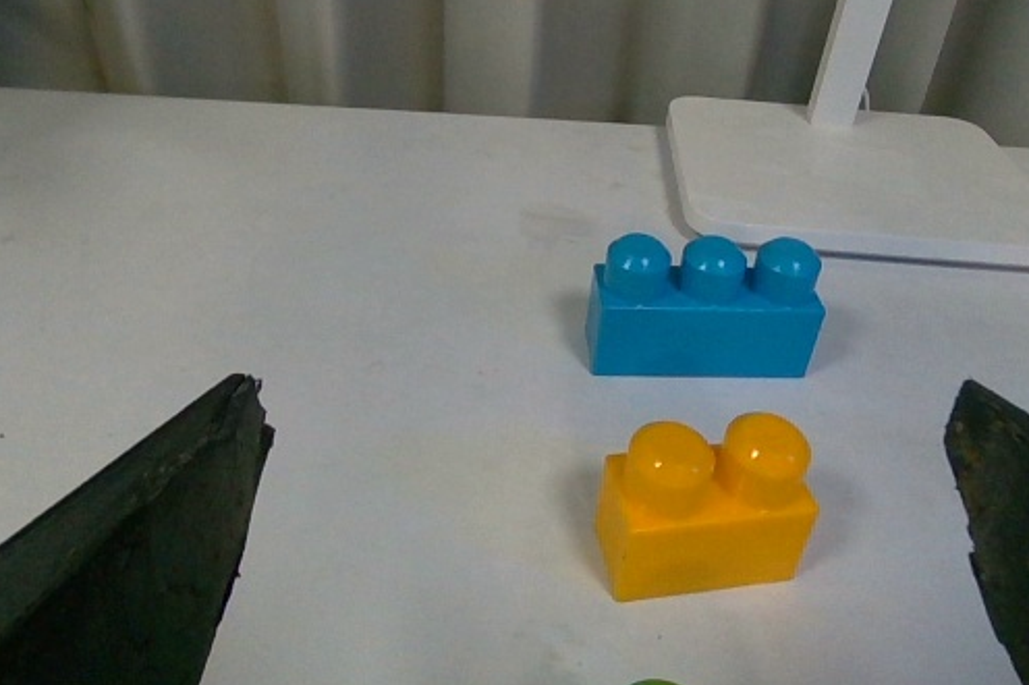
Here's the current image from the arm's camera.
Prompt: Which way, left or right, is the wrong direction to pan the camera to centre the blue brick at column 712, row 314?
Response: left

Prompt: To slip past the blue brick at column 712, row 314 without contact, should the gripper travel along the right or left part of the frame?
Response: left

